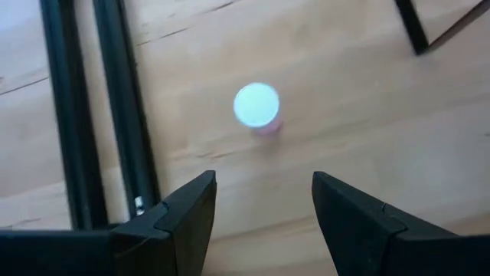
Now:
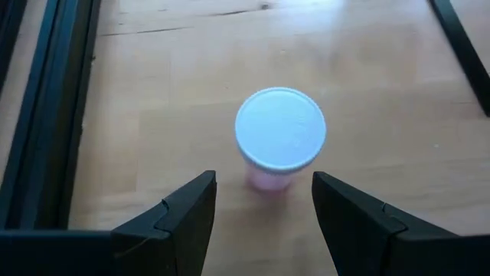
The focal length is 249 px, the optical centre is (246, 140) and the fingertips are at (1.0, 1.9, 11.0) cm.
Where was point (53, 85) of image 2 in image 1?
[125, 92]
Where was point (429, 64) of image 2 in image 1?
[375, 19]
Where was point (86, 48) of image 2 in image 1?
[130, 58]
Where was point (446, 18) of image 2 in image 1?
out of view
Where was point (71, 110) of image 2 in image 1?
[137, 105]
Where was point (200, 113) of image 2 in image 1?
[217, 88]
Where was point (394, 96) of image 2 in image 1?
[349, 51]
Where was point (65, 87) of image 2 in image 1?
[129, 91]
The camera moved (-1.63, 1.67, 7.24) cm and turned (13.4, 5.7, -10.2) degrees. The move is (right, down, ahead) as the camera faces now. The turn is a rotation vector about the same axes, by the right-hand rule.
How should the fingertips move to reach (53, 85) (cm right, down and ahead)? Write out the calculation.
Same point in image 1: (125, 92)
Lens distortion: small
Without the rotation = (125, 92) rotated by (-13.4, -5.7, 10.2) degrees = (102, 126)
Parallax in x = 102 - 53 = 49 px
Pixels from centre = 102 - 246 = -144 px
Depth = (focal length * move right - pixels from centre * move ahead) / parallax = (249 * (-1.63) - (-144) * 7.24) / 49 = (-405.87 - (-1042.56)) / 49 = 636.69 / 49 = 13.0 cm
Right of the camera = (x - centre x) * depth / focal length = (53 - 246) * 13.0 / 249 = -10.1 cm
Down from the camera = (y - centre y) * depth / focal length = (85 - 140) * 13.0 / 249 = -2.9 cm
Offset = (right, down, depth) - fingertips = (-10.1, -2.9, 13.0) - (1.0, 1.9, 11.0) = (-11.1, -4.8, 2.0) cm
Is that point where the fingertips would close? no
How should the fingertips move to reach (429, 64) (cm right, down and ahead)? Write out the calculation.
Same point in image 1: (375, 19)
Lens distortion: small
Without the rotation = (375, 19) rotated by (-13.4, -5.7, 10.2) degrees = (350, 107)
Parallax in x = 350 - 429 = -79 px
Pixels from centre = 350 - 246 = 104 px
Depth = (focal length * move right - pixels from centre * move ahead) / parallax = (249 * (-1.63) - 104 * 7.24) / (-79) = (-405.87 - 752.96) / (-79) = -1158.83 / (-79) = 14.7 cm
Right of the camera ≈ 11.0 cm
Down from the camera ≈ -4.6 cm
Offset = (right, down, depth) - fingertips = (11.0, -4.6, 14.7) - (1.0, 1.9, 11.0) = (10.0, -6.5, 3.7) cm
Is that point where the fingertips would close? no
